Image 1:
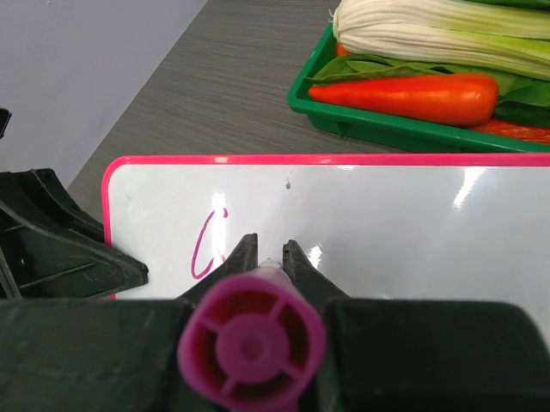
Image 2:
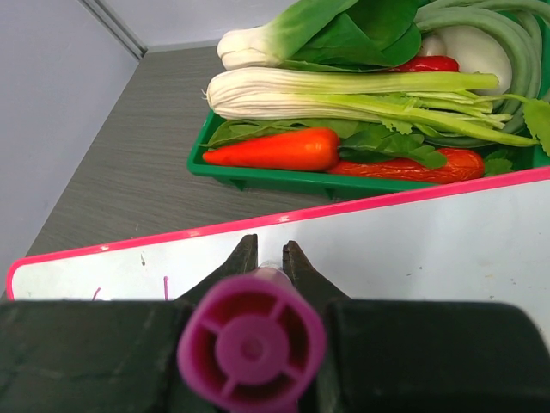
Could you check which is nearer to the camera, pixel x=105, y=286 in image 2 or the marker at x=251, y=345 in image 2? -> The marker at x=251, y=345 in image 2
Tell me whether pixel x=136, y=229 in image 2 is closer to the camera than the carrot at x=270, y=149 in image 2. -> No
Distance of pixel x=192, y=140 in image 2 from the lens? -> 53.6 centimeters
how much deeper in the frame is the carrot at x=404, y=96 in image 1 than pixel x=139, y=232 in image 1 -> 6.7 centimeters
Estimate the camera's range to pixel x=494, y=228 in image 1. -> 14.4 centimeters
